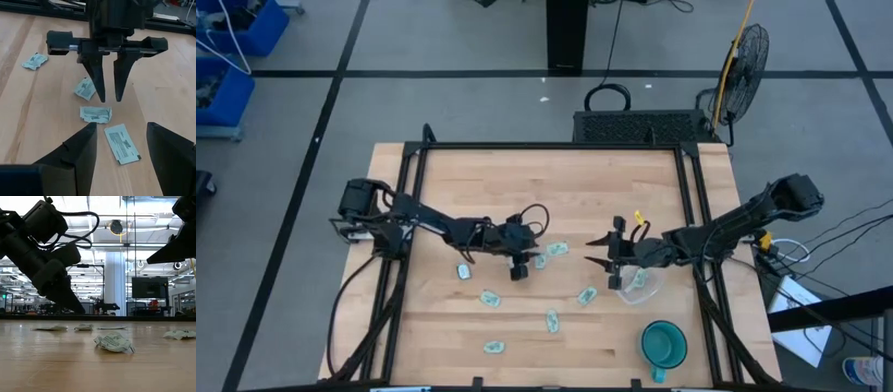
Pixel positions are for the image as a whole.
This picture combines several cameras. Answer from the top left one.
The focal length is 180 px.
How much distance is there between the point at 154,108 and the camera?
315mm

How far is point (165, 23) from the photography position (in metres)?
0.625

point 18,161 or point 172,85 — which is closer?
point 18,161

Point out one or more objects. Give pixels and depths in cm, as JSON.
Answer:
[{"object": "flat packet", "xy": [121, 142], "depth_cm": 25.2}]

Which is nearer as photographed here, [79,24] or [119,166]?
[119,166]

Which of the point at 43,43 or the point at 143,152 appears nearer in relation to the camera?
the point at 143,152

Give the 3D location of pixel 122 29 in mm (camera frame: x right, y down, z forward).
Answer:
(33, -90, 230)

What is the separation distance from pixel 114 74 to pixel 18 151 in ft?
0.580

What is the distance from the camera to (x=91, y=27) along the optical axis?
25.6 cm

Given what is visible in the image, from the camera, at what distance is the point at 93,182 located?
0.681 ft

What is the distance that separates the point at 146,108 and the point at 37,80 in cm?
20.2

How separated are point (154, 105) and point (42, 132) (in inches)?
7.78

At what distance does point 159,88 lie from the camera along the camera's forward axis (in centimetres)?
35.9

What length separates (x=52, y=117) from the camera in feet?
0.878

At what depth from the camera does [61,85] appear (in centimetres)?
32.4

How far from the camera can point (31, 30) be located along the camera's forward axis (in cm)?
45.9

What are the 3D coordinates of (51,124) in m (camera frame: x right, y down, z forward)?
(-0.067, 0.039, 0.259)

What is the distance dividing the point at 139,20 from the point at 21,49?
283 millimetres
